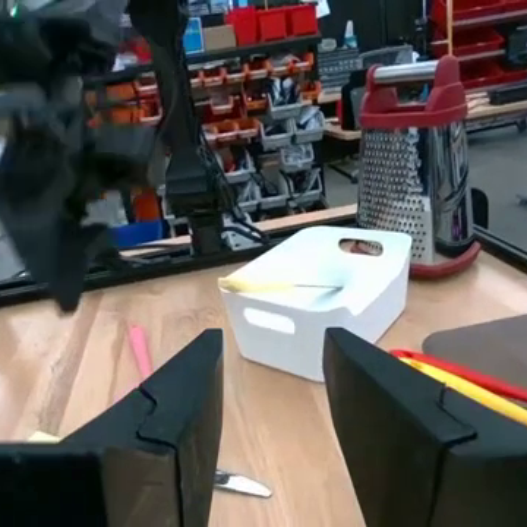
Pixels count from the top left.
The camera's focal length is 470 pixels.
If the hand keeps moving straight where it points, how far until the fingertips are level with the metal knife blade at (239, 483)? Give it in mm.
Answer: about 172 mm
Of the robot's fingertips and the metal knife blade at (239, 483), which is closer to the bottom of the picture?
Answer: the metal knife blade at (239, 483)
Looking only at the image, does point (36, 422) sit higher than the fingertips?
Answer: no
